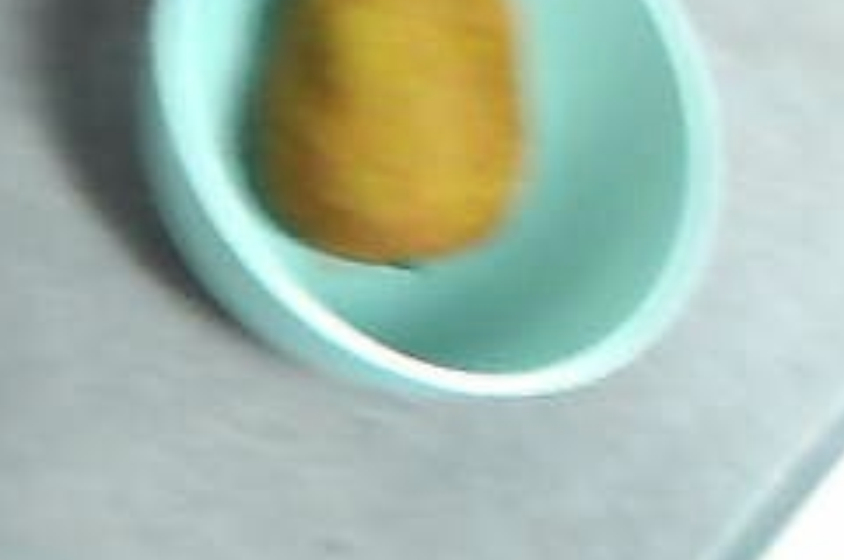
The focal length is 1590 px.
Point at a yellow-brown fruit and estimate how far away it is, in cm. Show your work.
Location: (393, 96)
Edges: (260, 99), (527, 99)
Apparent span = 527 − 260 = 267 px
True span ≈ 5.5 cm
Depth = focal length × true span / apparent span = 1590 × 5.5 / 267 = 32.8 cm
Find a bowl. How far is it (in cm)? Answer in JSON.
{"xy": [639, 180], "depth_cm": 33.6}
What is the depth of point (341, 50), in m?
0.319
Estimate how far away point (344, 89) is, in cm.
31.6
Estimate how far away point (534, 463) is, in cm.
35.5
